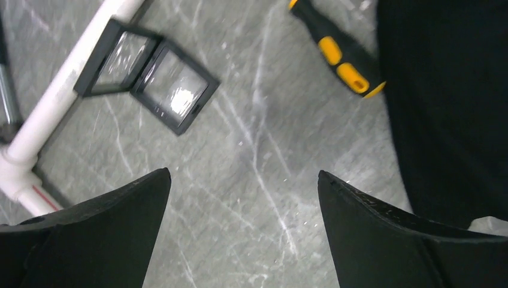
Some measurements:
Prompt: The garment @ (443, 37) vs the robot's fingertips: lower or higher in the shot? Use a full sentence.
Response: The garment @ (443, 37) is higher in the shot.

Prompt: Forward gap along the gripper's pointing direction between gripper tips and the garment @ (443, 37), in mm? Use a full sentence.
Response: The forward offset of the garment @ (443, 37) from the gripper's fingertips along the approach axis is 105 mm.

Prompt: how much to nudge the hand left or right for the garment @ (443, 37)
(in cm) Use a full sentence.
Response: For the fingers to line up with the garment @ (443, 37), the hand should shift 14.8 cm to the right.

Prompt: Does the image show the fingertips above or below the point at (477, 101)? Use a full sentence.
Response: In the image, the fingertips are below the point at (477, 101).

